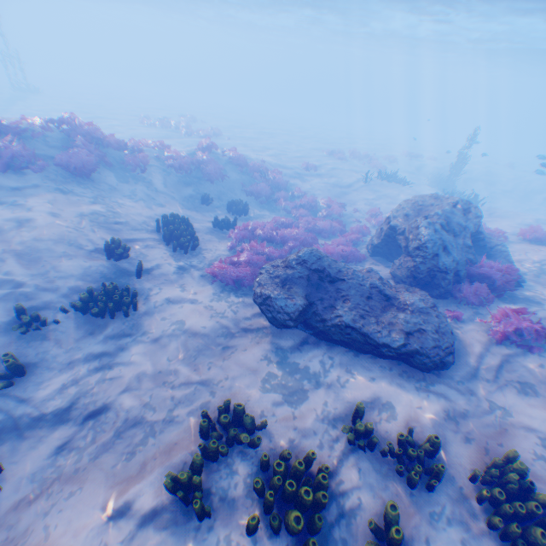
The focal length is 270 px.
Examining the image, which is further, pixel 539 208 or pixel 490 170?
pixel 490 170

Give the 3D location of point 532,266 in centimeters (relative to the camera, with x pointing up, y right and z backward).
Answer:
(25, 1001, -1052)

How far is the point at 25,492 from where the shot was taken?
450 cm

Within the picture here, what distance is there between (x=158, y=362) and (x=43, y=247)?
488 cm

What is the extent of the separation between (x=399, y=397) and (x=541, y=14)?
35.9 metres

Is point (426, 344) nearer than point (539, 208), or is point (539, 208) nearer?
point (426, 344)

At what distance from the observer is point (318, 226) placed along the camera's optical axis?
47.6ft

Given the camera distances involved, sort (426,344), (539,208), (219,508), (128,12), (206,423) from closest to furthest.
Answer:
(219,508)
(206,423)
(426,344)
(539,208)
(128,12)

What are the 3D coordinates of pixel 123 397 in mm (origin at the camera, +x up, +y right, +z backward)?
(-2575, -3106, -5664)

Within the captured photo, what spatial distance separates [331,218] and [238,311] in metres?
10.2

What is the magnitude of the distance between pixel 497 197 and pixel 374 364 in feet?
103

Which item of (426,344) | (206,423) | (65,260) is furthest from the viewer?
(65,260)

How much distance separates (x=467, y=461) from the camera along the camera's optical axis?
4.79 m

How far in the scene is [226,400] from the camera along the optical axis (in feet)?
18.3

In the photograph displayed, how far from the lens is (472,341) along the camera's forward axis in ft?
22.3

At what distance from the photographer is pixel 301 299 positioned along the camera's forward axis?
6867 mm

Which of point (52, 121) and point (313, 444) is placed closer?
point (313, 444)

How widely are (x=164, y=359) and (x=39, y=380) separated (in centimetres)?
252

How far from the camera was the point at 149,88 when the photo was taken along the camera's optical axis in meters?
61.8

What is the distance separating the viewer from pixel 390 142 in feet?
133

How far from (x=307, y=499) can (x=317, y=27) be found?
2232 inches

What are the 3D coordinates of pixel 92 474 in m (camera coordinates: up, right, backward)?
(-3.43, -3.07, -4.64)

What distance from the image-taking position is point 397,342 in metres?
6.11
